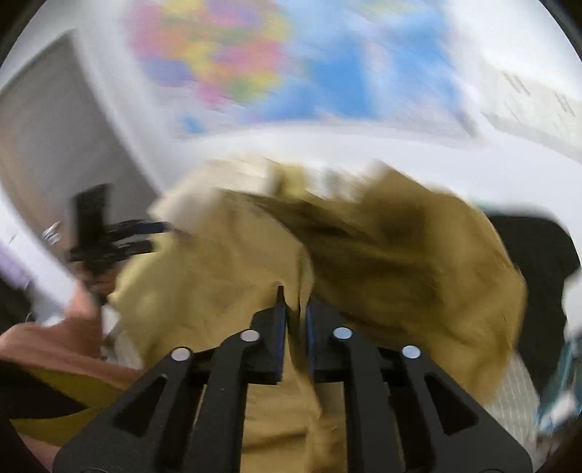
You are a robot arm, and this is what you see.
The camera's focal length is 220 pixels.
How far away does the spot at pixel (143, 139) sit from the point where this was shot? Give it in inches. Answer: 37.5 inches
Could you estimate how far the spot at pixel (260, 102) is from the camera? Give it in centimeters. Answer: 38.3 centimeters
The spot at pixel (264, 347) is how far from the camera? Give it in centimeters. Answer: 7.5 centimeters
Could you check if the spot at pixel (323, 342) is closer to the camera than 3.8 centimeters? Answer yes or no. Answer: No
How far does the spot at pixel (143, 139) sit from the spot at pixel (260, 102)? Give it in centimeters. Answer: 98.4 centimeters
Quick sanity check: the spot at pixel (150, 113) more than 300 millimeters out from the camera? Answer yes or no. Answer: Yes
